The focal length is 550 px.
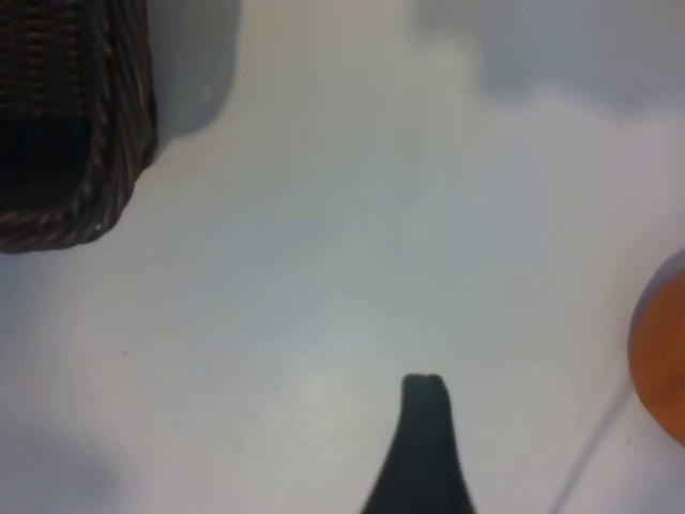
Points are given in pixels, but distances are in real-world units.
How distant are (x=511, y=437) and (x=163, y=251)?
0.232 meters

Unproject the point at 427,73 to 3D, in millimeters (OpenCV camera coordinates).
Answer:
(47, -99, 316)

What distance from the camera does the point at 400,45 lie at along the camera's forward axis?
1.039ft

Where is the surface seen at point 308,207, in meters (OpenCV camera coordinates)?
(-0.022, -0.022, 0.324)

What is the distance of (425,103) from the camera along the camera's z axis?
316mm

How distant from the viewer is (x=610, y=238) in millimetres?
313

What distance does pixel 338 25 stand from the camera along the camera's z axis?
0.319m

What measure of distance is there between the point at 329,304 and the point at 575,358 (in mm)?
144

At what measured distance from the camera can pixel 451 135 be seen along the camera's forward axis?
0.316 meters

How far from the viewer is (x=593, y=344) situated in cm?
31.5

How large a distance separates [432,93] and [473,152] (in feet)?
0.135

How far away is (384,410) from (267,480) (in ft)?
0.272

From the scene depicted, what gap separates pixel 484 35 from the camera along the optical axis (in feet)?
1.023

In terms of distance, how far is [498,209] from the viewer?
315 millimetres
